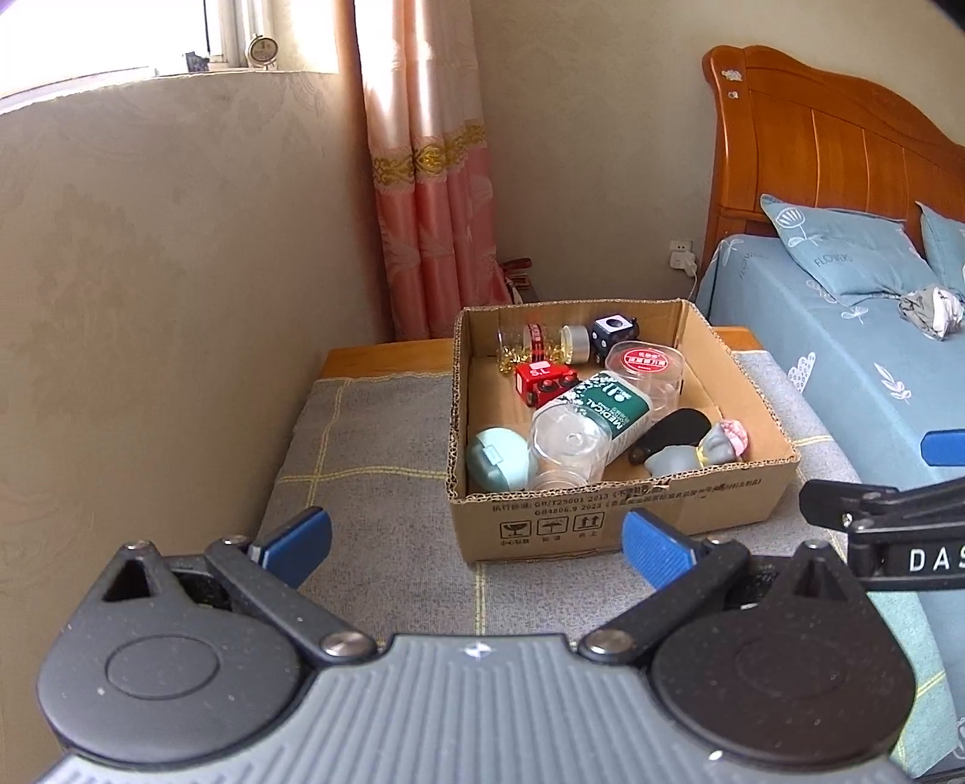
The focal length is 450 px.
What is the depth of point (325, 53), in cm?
50.6
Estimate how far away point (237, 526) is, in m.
0.325
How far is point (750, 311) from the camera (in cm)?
99.9
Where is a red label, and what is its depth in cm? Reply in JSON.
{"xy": [641, 360], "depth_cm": 38.7}
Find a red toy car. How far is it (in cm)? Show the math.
Pixel: (541, 382)
Endpoints: (518, 392), (564, 365)
Apparent span = √((564 − 518)² + (392 − 365)²) = 53 px
True span ≈ 5.0 cm
Distance from the camera = focal length × true span / apparent span = 450 × 5.0 / 53 = 42.5 cm
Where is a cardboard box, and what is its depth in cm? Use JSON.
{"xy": [550, 523], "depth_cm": 27.7}
